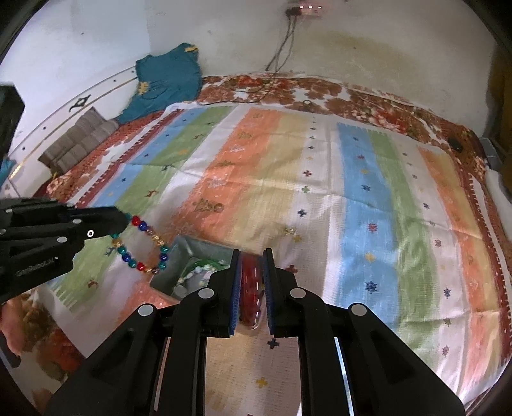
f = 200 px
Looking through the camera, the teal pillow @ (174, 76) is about 798 mm away.
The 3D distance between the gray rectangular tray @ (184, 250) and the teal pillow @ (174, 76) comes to 975 mm.
